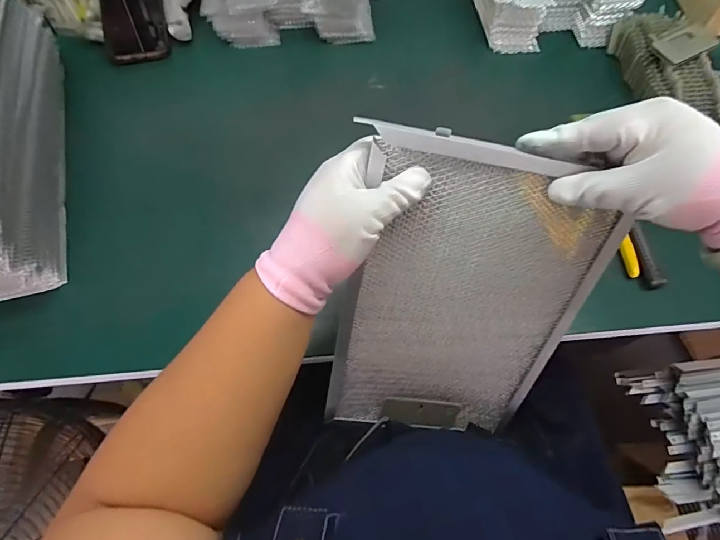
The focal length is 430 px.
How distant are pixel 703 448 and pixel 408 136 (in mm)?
554

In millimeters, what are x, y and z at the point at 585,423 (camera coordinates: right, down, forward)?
(260, 177, 500)

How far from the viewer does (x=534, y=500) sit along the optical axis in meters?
0.340

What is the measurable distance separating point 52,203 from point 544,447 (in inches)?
23.18

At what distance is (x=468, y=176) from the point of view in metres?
0.309

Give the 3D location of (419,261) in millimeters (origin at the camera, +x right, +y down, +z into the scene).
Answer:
(49, -7, 356)

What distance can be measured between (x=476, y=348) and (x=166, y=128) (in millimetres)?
486

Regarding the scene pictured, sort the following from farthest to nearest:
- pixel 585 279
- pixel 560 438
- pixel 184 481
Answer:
pixel 560 438 → pixel 585 279 → pixel 184 481

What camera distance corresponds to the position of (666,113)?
0.262m

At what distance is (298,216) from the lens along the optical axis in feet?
0.995

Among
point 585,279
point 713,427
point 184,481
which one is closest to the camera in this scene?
point 184,481

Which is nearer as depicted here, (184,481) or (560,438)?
(184,481)

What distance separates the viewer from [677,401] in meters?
0.572

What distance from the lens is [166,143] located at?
0.580m

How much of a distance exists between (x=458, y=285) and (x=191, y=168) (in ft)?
1.359

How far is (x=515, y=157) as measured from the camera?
29.7 cm

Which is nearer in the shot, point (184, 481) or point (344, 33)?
point (184, 481)

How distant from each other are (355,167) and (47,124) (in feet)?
1.364

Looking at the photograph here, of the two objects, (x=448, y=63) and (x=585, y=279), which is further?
(x=448, y=63)

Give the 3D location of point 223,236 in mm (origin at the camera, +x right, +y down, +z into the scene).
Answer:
(-196, -48, 623)

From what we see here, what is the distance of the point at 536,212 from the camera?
1.062 feet

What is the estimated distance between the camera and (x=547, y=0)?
0.588 meters

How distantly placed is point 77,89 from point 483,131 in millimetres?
539
